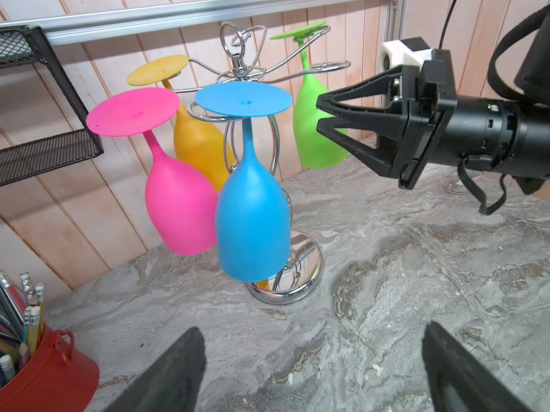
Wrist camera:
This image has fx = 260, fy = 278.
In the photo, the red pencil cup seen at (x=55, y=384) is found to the left of the gripper.
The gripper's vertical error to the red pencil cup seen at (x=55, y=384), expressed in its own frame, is 24 cm down.
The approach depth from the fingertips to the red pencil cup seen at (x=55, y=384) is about 12 cm.
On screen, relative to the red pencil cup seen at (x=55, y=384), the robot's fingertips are higher.
